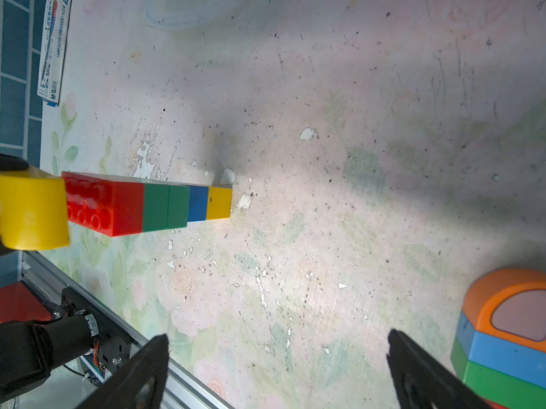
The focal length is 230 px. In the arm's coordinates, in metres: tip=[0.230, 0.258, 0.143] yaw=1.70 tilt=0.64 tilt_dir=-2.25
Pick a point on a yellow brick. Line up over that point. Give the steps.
Yellow brick: at (27, 209)
Spot straight below the gripper: (340, 269)
Offset right in the image: about -0.107 m
Offset up in the image: about 0.050 m
Image right, in the arm's axes = (cos(yaw), sin(yaw)) = (cos(1.70), sin(1.70)) = (-0.129, 0.992)
Image up, in the arm's axes = (-sin(yaw), cos(yaw)) = (-0.992, -0.129)
Move = offset right * image right + offset up * image up = -0.107 * (-0.129, 0.992) + 0.050 * (-0.992, -0.129) = (-0.036, -0.113) m
Target = tip + move = (0.230, 0.258) + (-0.036, -0.113) = (0.194, 0.145) m
Length of the move = sqrt((-0.036)^2 + (-0.113)^2) = 0.119 m
Lined up to begin with (within 0.02 m)? 0.119 >= 0.02, so no
